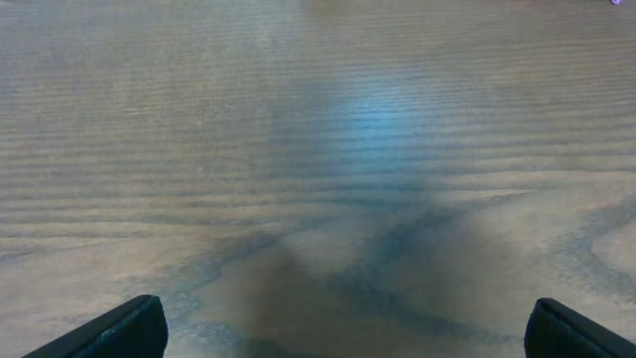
[request] How far away does the point at 310,104 sit from the point where this was shot? No need to be exact. Tell me briefly.
[reply] The point at 310,104 sits about 24 cm away.
[request] How far are the point at 310,104 and the point at 60,271 from each other? No need to be exact. Tell me briefly.
[reply] That's roughly 16 cm.
[request] Say the depth of the point at 60,271. No need to be exact. Tell me briefly.
[reply] It's roughly 20 cm from the lens.
